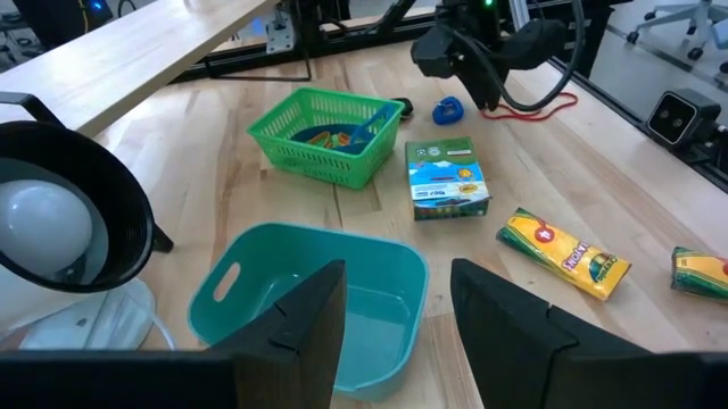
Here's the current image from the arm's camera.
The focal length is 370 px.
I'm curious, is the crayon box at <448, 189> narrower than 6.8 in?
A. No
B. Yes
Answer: B
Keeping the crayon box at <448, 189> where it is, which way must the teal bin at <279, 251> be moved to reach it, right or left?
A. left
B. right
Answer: B
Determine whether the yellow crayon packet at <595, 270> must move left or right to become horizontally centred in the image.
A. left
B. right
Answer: A
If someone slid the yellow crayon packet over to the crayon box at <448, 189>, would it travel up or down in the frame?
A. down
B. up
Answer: B
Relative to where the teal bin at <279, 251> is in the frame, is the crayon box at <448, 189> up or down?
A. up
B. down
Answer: A
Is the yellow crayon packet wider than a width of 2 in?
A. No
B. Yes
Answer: A
